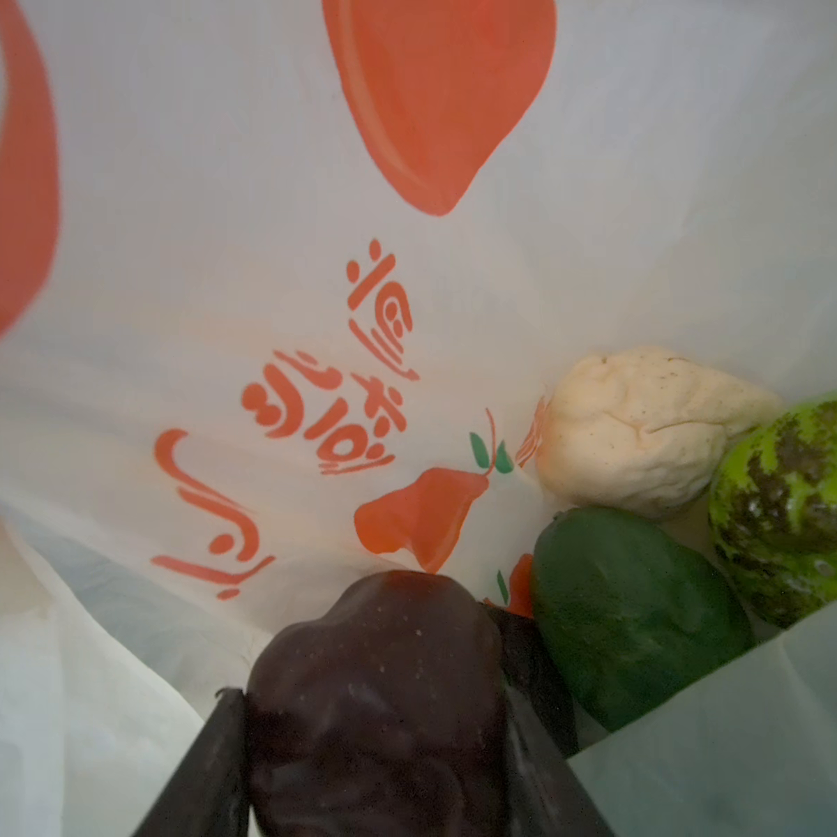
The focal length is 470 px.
Query: I'd like the distance from the camera to the fruit at pixel 639,614.
[A] 0.069 m
[B] 0.015 m
[C] 0.032 m
[D] 0.147 m
Result: D
Query: You're trying to reach the fruit at pixel 639,614. Move left or right?
[A] left
[B] right
Result: B
